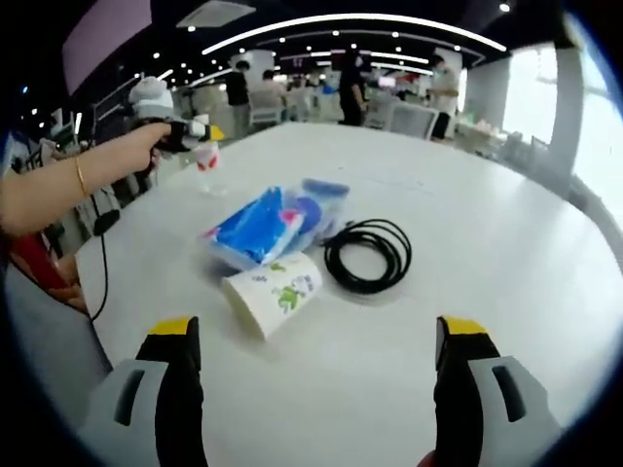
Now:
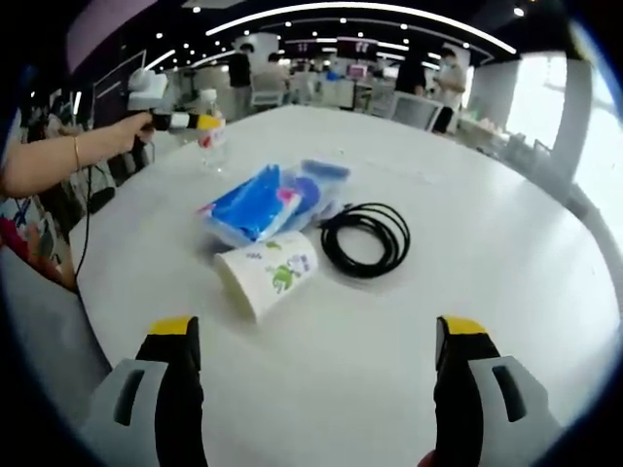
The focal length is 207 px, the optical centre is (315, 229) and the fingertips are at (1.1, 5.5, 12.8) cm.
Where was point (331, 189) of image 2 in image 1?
[332, 207]
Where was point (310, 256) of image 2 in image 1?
[313, 276]
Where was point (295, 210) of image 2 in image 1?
[298, 230]
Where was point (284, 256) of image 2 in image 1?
[289, 278]
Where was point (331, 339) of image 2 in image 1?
[337, 354]
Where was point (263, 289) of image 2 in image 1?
[270, 310]
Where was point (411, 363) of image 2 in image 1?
[416, 372]
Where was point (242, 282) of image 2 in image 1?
[250, 305]
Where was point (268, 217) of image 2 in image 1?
[272, 238]
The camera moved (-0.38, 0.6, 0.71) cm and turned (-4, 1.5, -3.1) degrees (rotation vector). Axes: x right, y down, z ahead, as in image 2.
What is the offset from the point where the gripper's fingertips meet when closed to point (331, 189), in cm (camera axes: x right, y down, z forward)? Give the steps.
Match in image 1: (332, 207)
Lens distortion: small
Corrected for the turn = (332, 207) rotated by (4, -1.5, 3.1) degrees = (328, 193)
Disparity in y = 193 - 189 = 4 px, too small to triangulate
Depth ≈ 32.4 cm
Right of the camera ≈ 2.6 cm
Down from the camera ≈ -6.5 cm
Offset = (right, down, depth) - fingertips = (2.6, -6.5, 32.4) - (1.1, 5.5, 12.8) = (1.5, -12.0, 19.6) cm
Between the fingers? no
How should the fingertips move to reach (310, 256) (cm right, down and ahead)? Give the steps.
Match in image 1: (313, 276)
Lens distortion: small
Corrected for the turn = (313, 276) rotated by (4, -1.5, 3.1) degrees = (306, 261)
Disparity in y = 261 - 256 = 5 px, too small to triangulate
Depth ≈ 18.8 cm
Right of the camera = (x - centre x) * depth / focal length = (310 - 315) * 18.8 / 207 = -0.5 cm
Down from the camera = (y - centre y) * depth / focal length = (256 - 229) * 18.8 / 207 = 2.5 cm
Offset = (right, down, depth) - fingertips = (-0.5, 2.5, 18.8) - (1.1, 5.5, 12.8) = (-1.6, -3.0, 6.0) cm
Between the fingers? no
